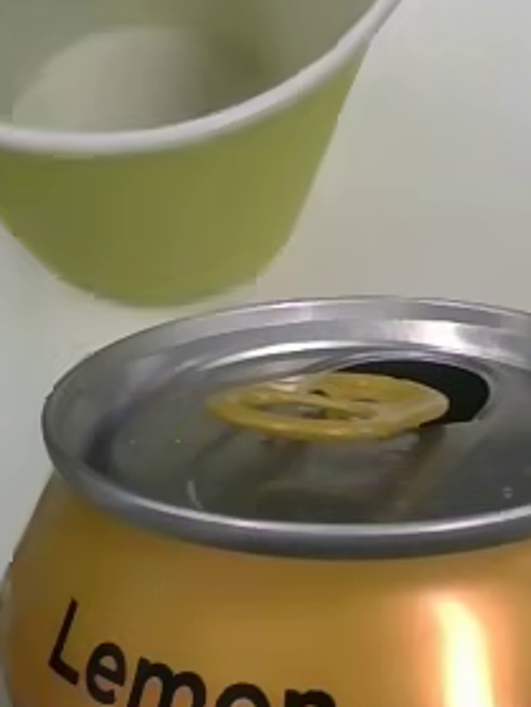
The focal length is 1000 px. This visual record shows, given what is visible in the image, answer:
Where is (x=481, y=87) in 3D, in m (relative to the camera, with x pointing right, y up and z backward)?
(0.121, 0.149, -0.557)

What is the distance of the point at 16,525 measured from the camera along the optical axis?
0.486 meters

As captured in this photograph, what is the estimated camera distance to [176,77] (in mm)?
538

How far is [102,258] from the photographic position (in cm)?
41.5

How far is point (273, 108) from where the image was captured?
27.8 cm

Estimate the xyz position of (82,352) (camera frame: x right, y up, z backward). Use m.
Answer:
(-0.090, 0.000, -0.509)

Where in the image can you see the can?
(367,680)

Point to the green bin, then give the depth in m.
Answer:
(148, 207), 0.328 m

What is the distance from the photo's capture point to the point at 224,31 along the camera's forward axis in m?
0.530

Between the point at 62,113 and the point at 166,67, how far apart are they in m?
0.059

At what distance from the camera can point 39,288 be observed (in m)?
0.518

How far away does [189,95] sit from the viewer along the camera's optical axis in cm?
53.6

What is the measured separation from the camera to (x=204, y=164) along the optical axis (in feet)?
0.977

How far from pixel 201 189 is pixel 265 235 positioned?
13.0cm
